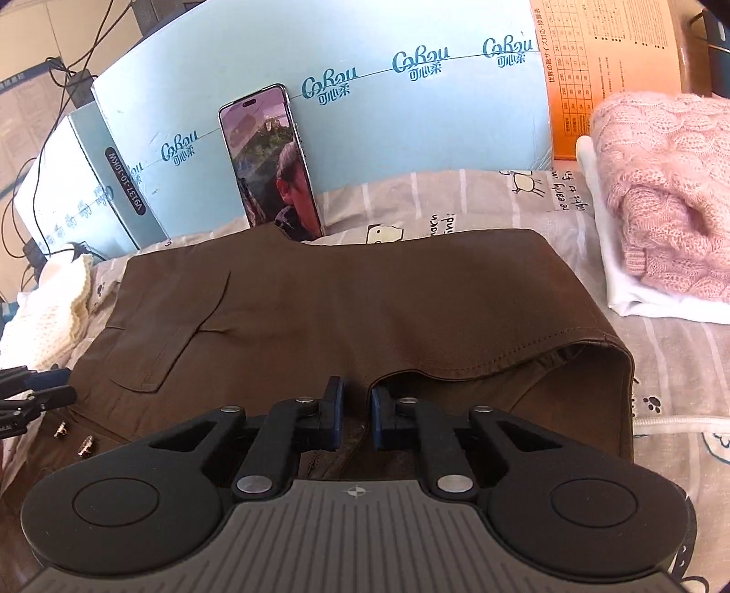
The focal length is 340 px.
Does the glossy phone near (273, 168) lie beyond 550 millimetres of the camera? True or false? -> false
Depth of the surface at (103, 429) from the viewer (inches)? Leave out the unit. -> 7.9
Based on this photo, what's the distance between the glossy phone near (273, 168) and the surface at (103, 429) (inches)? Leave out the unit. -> 10.7
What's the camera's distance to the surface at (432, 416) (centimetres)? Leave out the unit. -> 8.3
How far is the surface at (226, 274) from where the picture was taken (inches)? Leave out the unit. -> 11.1
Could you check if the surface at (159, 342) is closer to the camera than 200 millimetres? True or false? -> false
